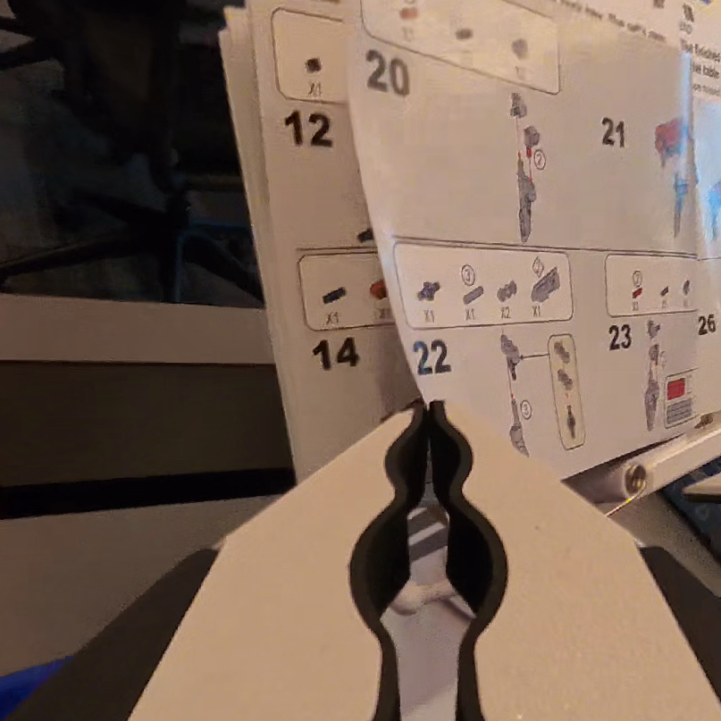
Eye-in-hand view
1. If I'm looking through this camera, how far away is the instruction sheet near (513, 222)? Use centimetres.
19.5 cm.
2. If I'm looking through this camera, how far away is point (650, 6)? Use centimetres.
28.6 cm.
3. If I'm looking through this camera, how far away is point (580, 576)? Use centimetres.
8.4 cm.
